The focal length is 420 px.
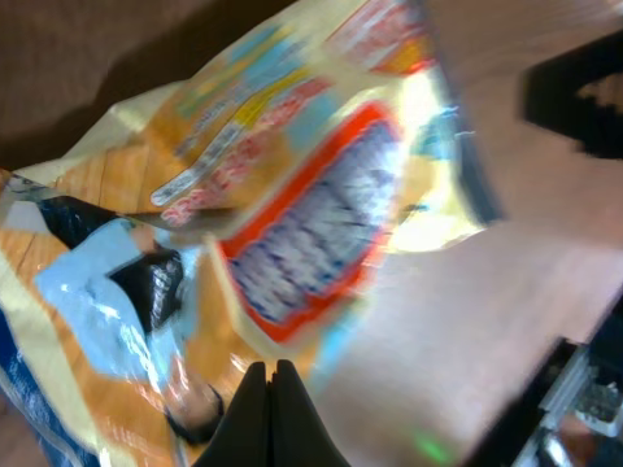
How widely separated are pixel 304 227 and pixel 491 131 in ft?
0.761

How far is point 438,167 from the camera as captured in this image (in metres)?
0.178

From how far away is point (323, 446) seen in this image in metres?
0.060

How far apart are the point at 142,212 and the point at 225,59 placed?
6.4cm

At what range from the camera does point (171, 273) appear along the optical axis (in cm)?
12.0

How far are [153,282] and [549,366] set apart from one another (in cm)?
49.0

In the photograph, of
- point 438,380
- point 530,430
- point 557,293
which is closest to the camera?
point 438,380

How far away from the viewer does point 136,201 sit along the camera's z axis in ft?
0.437

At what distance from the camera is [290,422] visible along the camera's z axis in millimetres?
65

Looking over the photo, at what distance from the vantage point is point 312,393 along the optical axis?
239 mm

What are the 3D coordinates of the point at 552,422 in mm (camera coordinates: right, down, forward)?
(238, 188, 436)

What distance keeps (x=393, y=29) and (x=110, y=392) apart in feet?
0.520

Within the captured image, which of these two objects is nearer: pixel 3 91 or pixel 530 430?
pixel 3 91

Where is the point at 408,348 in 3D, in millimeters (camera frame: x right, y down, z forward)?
(65, 79, 295)

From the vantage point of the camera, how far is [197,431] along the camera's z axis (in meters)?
0.124

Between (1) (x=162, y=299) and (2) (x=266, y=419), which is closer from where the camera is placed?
(2) (x=266, y=419)

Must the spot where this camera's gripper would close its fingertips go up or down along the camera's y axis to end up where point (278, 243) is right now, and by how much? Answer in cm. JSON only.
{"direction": "up", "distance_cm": 3.1}

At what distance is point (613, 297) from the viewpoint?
595 mm

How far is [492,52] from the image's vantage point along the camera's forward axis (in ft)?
0.989

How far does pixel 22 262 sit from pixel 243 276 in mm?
64

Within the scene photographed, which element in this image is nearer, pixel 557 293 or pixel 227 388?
pixel 227 388

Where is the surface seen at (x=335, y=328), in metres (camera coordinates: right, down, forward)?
(0.008, 0.033, 0.145)

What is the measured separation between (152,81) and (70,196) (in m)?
0.060

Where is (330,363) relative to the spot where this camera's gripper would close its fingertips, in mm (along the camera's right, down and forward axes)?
(20, 41, 150)

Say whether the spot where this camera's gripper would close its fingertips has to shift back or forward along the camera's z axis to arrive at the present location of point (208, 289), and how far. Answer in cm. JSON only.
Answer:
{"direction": "forward", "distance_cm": 3.1}

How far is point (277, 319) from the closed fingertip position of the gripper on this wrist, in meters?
0.043

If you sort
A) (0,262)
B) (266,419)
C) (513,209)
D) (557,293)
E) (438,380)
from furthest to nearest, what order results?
1. (557,293)
2. (513,209)
3. (438,380)
4. (0,262)
5. (266,419)
